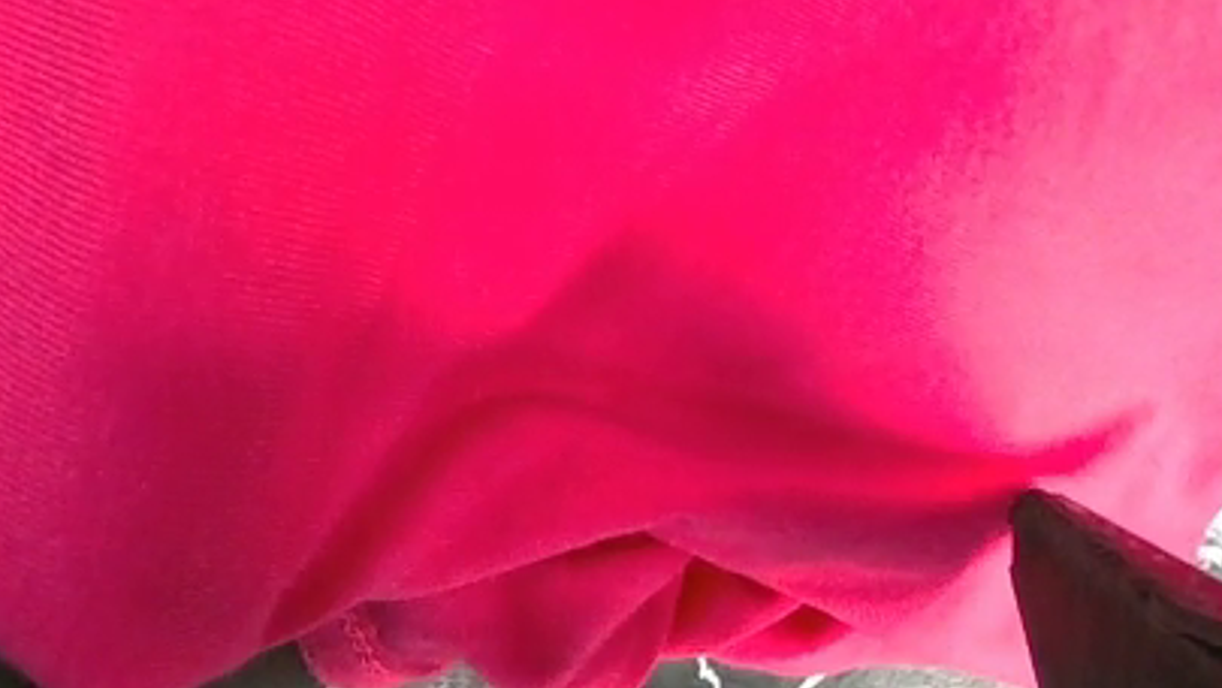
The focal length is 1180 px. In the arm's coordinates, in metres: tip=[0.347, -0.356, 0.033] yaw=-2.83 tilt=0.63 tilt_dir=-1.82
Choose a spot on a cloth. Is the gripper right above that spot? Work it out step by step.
Cloth: pixel (532, 152)
Where the gripper would land: (671, 519)
Offset right in the image ≈ -0.022 m
Offset up in the image ≈ 0.051 m
Image right, in the arm's axes = (cos(yaw), sin(yaw)) = (cos(-2.83), sin(-2.83)) = (-0.952, -0.307)
Image up, in the arm's axes = (-sin(yaw), cos(yaw)) = (0.307, -0.952)
Move = offset right × image right + offset up × image up = -0.022 × (-0.952, -0.307) + 0.051 × (0.307, -0.952) = (0.037, -0.042) m
New position = tip + move = (0.347, -0.356) + (0.037, -0.042) = (0.384, -0.398) m
Length of the move = √(0.037² + (-0.042)²) = 0.056 m
Lined up (within 0.02 m)? 0.056 ≥ 0.02, so no
